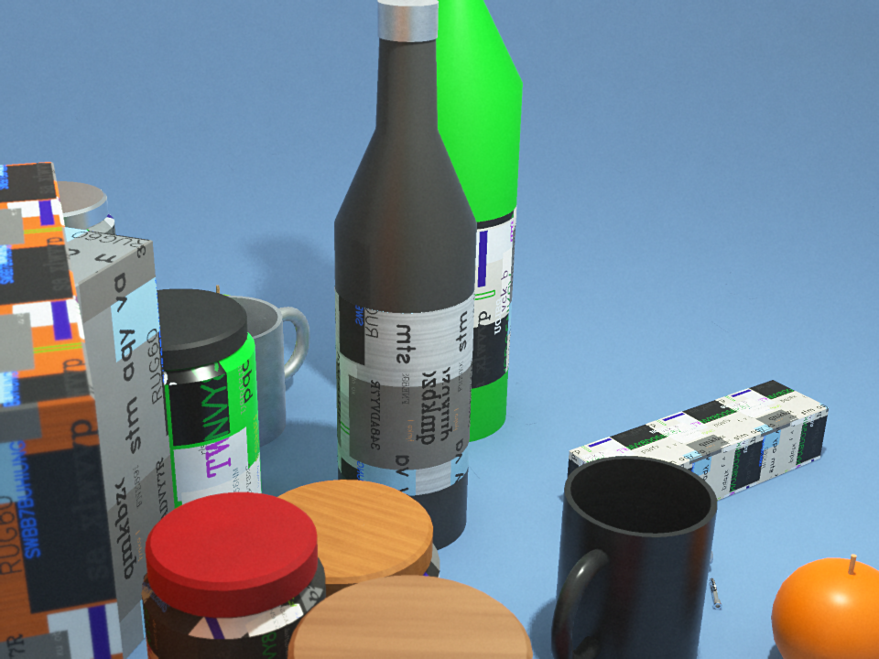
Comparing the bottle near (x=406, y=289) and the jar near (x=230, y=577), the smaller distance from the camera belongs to the jar.
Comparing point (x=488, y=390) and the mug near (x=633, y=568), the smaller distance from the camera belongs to the mug near (x=633, y=568).
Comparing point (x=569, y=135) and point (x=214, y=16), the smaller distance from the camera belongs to point (x=569, y=135).
